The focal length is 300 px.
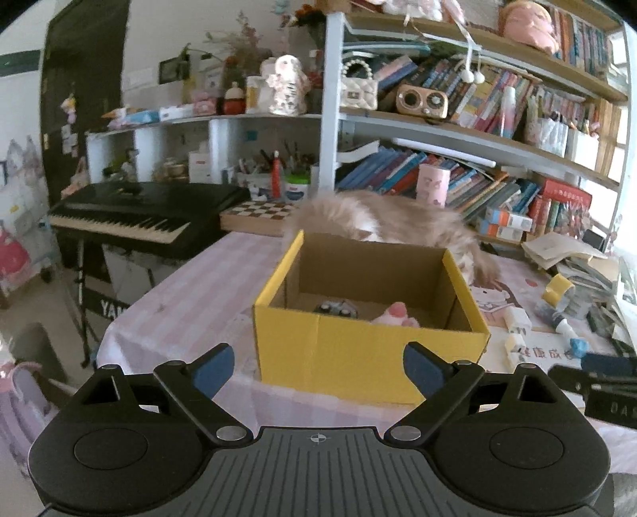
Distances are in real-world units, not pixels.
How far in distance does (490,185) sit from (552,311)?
0.451m

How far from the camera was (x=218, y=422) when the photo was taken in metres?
0.063

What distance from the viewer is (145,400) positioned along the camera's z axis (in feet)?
0.262

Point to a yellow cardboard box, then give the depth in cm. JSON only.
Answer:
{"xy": [366, 350], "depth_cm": 28.0}

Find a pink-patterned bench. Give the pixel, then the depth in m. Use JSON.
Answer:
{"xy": [191, 302], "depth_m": 0.469}

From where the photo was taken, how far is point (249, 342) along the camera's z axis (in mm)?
397

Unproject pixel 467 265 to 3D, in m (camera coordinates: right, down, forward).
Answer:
(0.312, -0.018, 0.574)

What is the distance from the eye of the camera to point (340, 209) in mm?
569

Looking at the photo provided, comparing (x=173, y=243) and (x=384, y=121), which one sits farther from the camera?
(x=384, y=121)

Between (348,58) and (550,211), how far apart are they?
0.764 m

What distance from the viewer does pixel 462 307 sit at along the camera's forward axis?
336 mm

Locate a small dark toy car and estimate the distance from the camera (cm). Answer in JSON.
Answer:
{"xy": [336, 308], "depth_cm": 41.0}

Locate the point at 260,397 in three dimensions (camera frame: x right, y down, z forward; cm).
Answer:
(-7.3, 15.0, 33.5)

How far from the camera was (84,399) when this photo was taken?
61 mm

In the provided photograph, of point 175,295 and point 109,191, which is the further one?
point 109,191

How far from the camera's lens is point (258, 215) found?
0.730 m

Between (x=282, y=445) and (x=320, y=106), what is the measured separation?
883 millimetres

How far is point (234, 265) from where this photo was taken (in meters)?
0.590

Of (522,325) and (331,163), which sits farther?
(331,163)

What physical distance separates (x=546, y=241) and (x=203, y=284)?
874 mm
